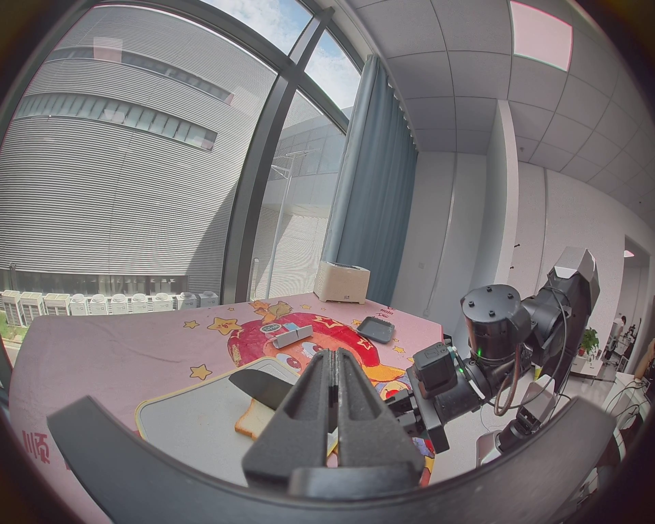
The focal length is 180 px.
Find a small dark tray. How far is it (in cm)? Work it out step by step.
Position in the image: (376, 328)
Opposite edges: (359, 324), (393, 335)
Apparent span = sqrt((393 - 359)^2 + (335 - 324)^2) = 36 px
True span: about 11.6 cm
Depth = focal length * true span / apparent span = 180 * 11.6 / 36 = 58.0 cm
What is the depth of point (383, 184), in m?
1.65
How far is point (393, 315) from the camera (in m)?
0.74
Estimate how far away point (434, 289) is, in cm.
256.3
